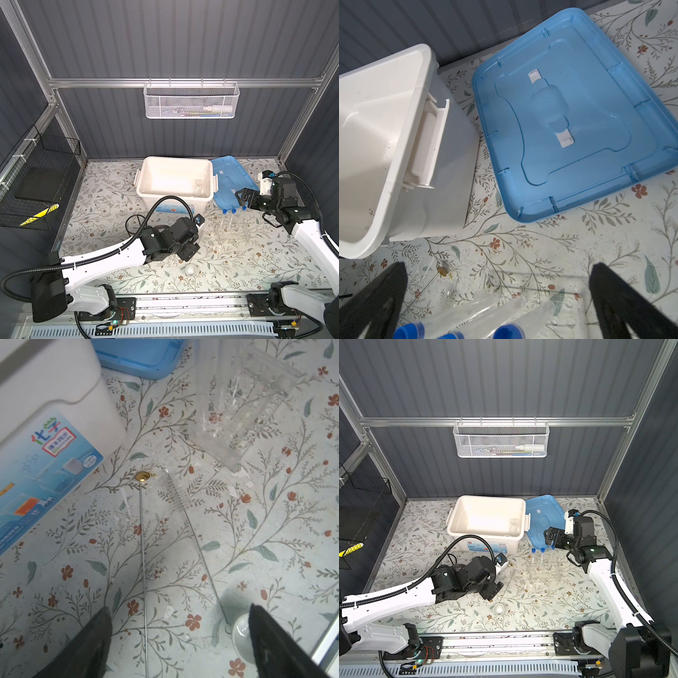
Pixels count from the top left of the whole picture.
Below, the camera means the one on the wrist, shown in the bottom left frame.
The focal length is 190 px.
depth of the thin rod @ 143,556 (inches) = 9.4
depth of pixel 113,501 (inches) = 10.4
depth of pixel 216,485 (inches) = 9.8
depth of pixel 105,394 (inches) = 7.5
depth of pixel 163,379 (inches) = 11.4
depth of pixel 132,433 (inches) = 11.0
